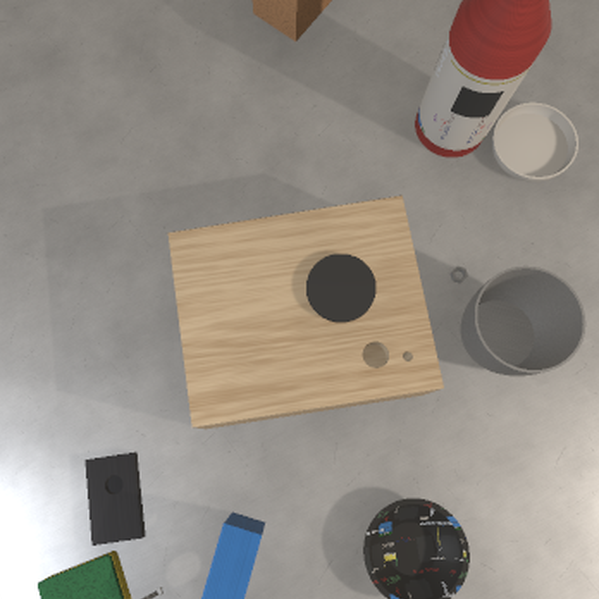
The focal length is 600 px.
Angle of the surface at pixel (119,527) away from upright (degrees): 90
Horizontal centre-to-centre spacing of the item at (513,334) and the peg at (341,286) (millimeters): 146
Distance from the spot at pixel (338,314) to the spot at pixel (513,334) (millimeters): 179
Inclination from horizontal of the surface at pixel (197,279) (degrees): 0
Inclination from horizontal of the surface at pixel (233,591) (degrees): 0
